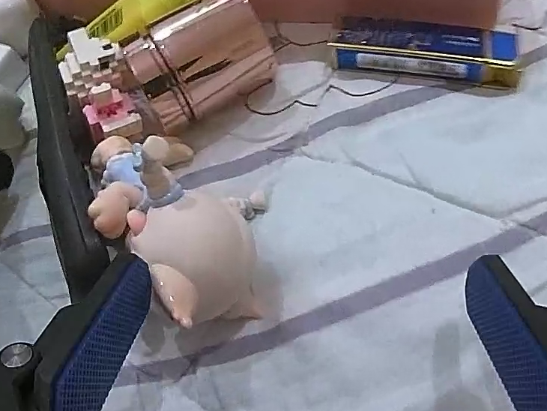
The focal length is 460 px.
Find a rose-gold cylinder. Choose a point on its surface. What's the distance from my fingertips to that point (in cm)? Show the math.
Where the fingertips would meet: pixel (310, 266), depth ~ 12.9 cm
Rose-gold cylinder: pixel (203, 56), depth ~ 16.6 cm
Forward = object depth - fingertip depth = 16.6 - 12.9 = 3.7 cm
Right of the fingertips ~ -3.9 cm
Down from the fingertips ~ -6.7 cm
Total distance = sqrt(forward**2 + right**2 + down**2) = sqrt(3.7**2 + (-3.9)**2 + (-6.7)**2) = 8.6 cm
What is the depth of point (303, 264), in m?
0.149
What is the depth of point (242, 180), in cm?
17.1
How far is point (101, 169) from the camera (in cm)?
15.7
